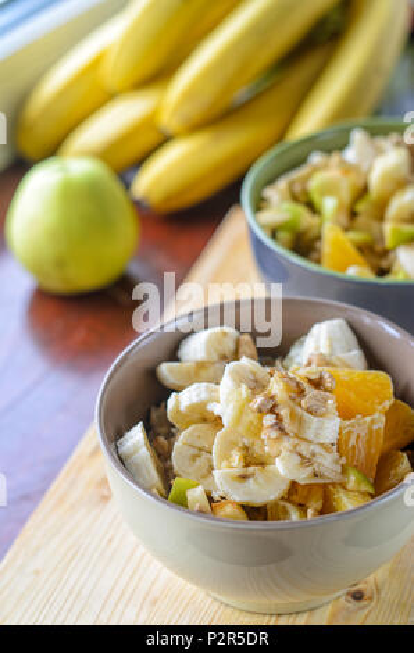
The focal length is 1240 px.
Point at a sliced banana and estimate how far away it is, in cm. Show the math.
Pixel: (252, 484)
Edge pixels: (216, 482), (288, 486)
Size in pixels = sqrt((288 - 216)^2 + (486 - 482)^2) = 72 px
Physical size ≈ 2.7 cm
Depth = focal length * physical size / size in pixels = 1240 * 2.7 / 72 = 46.5 cm
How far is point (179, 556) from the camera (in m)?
0.466
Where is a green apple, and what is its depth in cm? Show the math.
Pixel: (72, 225)
Edge pixels: (53, 157), (89, 289)
Size in pixels = sqrt((89 - 53)^2 + (289 - 157)^2) = 137 px
Physical size ≈ 7.8 cm
Depth = focal length * physical size / size in pixels = 1240 * 7.8 / 137 = 70.6 cm
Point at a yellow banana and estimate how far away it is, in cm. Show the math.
Pixel: (225, 142)
Edge pixels: (145, 202), (331, 50)
Size in pixels = sqrt((331 - 145)^2 + (202 - 50)^2) = 240 px
Physical size ≈ 15.3 cm
Depth = focal length * physical size / size in pixels = 1240 * 15.3 / 240 = 79.0 cm
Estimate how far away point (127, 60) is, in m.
0.800
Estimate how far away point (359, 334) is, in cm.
54.2
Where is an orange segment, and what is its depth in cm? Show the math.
Pixel: (361, 392)
Edge pixels: (335, 389), (392, 395)
Size in pixels = sqrt((392 - 335)^2 + (395 - 389)^2) = 57 px
Physical size ≈ 2.3 cm
Depth = focal length * physical size / size in pixels = 1240 * 2.3 / 57 = 50.0 cm
